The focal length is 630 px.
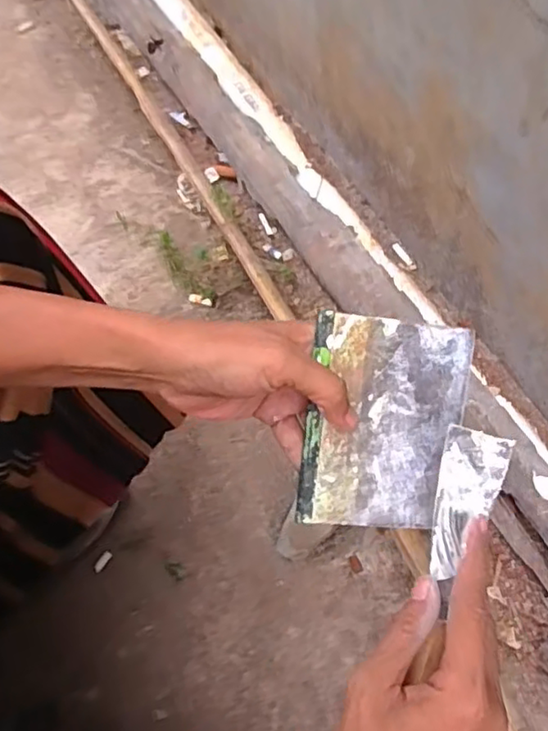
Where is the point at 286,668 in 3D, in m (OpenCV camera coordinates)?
(0.015, 0.278, 0.560)

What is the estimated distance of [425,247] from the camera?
2.167ft

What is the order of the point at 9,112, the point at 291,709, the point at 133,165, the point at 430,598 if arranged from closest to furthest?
the point at 430,598
the point at 291,709
the point at 133,165
the point at 9,112

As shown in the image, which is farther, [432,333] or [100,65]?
[100,65]

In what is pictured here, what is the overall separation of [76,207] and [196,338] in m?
0.66

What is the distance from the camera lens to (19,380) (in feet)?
1.16

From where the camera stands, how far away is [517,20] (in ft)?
1.32

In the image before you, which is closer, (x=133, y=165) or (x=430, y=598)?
(x=430, y=598)

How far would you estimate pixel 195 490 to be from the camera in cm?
67.3

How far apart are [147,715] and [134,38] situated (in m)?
0.95

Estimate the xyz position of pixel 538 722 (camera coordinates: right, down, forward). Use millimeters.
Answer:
(226, 306, 486)

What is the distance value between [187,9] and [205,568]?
2.750 ft

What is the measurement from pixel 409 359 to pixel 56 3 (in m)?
1.12

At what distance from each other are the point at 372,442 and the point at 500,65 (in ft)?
0.92

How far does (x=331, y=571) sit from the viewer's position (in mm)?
598

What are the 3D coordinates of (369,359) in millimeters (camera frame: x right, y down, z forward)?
(55, -2, 343)

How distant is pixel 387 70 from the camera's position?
582 millimetres

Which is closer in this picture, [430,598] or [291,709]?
[430,598]

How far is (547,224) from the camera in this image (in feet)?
1.49

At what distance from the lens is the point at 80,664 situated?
607 mm

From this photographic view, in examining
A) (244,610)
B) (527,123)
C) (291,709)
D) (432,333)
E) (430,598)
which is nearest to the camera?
(430,598)

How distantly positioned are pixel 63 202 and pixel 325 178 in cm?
36.5

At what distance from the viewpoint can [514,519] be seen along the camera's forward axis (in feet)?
1.80
